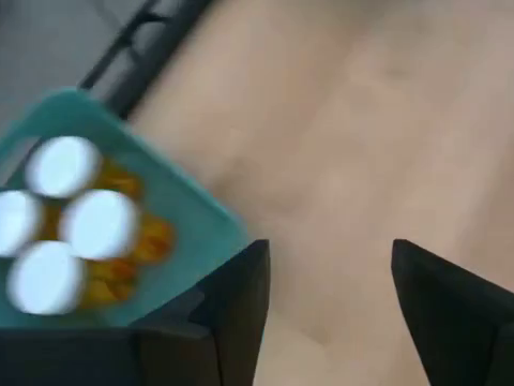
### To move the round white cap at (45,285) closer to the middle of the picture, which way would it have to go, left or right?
right

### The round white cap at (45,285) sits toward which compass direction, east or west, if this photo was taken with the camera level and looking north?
west

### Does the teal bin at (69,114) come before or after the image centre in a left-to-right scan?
before

